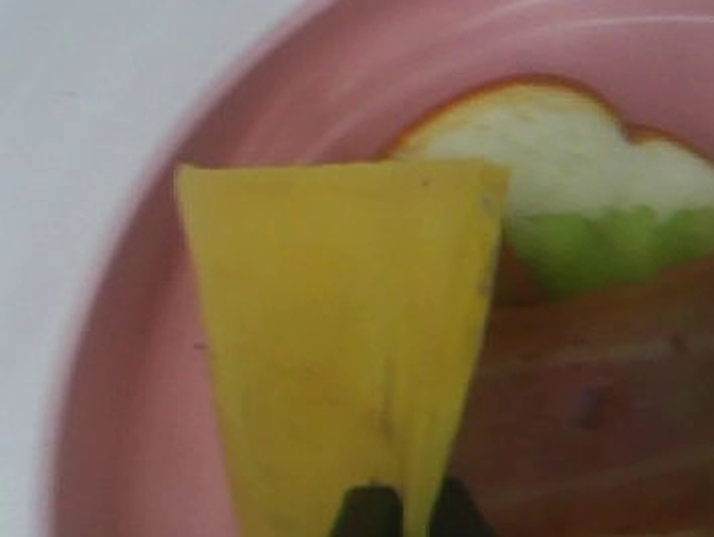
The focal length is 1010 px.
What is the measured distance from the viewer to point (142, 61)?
0.21 metres

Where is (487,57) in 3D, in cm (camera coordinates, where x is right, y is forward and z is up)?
(2.5, 19.8, 4.1)

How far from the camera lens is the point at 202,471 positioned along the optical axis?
200mm

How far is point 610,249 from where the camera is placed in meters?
0.18

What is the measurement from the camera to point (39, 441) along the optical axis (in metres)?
0.21

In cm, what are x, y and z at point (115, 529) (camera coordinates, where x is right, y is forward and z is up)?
(-4.5, 18.8, -4.9)

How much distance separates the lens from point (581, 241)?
17.8 cm

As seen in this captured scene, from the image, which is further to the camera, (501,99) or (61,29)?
(61,29)

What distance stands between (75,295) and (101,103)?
0.132ft

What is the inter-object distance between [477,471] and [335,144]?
0.227ft

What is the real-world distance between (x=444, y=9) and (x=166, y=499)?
0.11 metres

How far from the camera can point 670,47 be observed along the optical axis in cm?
20.0

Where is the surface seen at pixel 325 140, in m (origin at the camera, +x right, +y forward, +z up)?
(-0.006, 0.199, 0.025)

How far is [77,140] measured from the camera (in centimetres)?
21.3

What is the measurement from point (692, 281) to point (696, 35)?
0.06 m

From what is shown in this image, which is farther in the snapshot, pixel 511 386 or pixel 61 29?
pixel 61 29

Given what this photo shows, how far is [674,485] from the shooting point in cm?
17.2

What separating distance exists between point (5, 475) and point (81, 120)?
0.08 m

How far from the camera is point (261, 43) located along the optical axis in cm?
17.7
